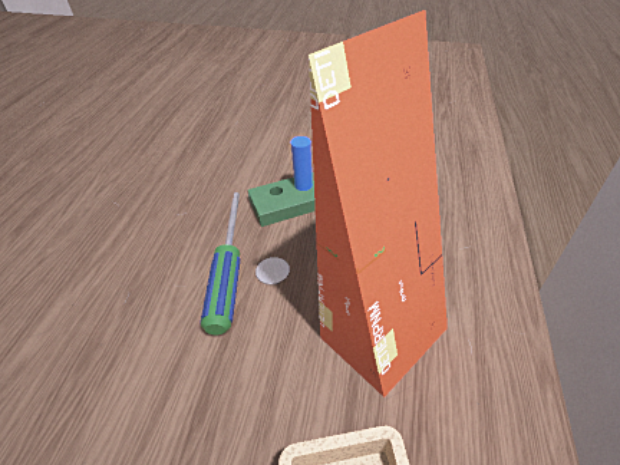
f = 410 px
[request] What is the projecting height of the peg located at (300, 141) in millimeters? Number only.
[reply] 44
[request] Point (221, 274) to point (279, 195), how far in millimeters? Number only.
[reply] 93
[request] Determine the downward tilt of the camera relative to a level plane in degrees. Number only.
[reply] 46
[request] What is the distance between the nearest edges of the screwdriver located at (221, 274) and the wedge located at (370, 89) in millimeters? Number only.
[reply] 56
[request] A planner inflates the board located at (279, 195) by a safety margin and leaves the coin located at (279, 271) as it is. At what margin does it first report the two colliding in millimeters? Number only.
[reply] 36
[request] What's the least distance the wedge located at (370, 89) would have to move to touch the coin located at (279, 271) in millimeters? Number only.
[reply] 52
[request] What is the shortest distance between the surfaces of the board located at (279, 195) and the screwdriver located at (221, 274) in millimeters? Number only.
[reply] 7
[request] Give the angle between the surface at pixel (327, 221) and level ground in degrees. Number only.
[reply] 90
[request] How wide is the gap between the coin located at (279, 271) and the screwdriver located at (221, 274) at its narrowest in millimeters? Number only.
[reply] 13
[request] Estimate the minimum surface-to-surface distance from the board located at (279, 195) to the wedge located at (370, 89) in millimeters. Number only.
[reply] 90
